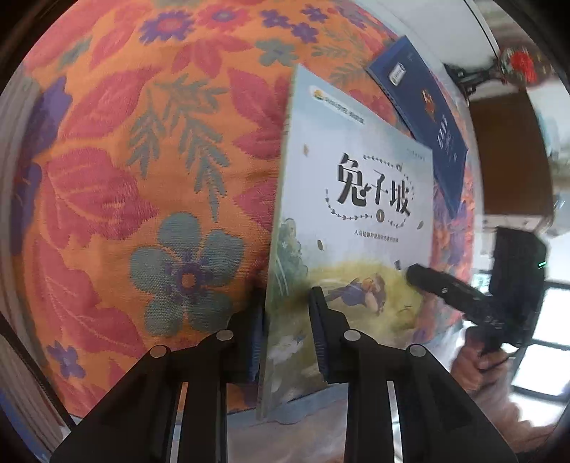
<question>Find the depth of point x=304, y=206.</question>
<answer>4.9 in.</answer>
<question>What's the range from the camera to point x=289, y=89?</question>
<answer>4.6 in.</answer>
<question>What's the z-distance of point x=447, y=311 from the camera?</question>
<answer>10.1 in.</answer>
